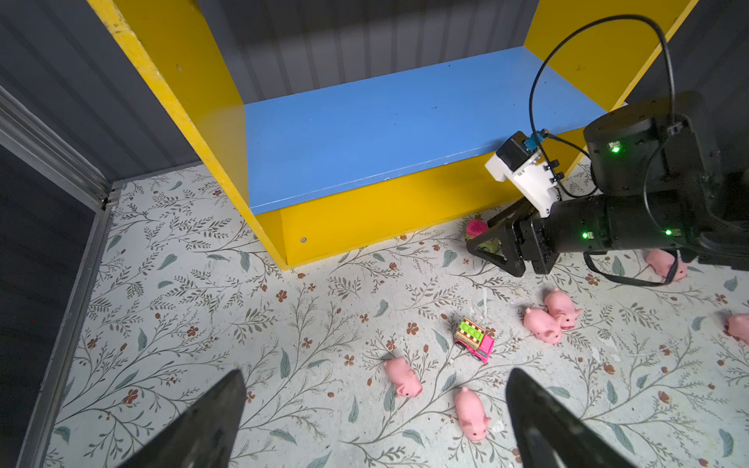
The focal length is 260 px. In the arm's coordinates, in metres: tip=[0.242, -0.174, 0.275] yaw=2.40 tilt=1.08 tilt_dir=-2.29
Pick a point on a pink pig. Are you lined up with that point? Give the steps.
Pink pig: at (474, 421)
Where the gripper would land if it went straight down: (383, 418)
Gap right in the picture ≈ 0.100 m
Gap up in the picture ≈ -0.005 m
Picture right, in the arm's axes = (cos(yaw), sin(yaw)) = (cos(2.40), sin(2.40)) = (-0.737, 0.675)
Picture up, in the arm's axes = (-sin(yaw), cos(yaw)) = (-0.675, -0.737)
Move = gap right · picture right + gap up · picture up = 0.100 · (-0.737, 0.675) + (-0.005) · (-0.675, -0.737) = (-0.070, 0.071) m
Goal = tip + move = (0.242, -0.174) + (-0.070, 0.071) = (0.172, -0.103) m
Length of the move = √((-0.070)² + 0.071²) = 0.100 m
Lined up (within 0.02 m)? 0.100 ≥ 0.02, so no
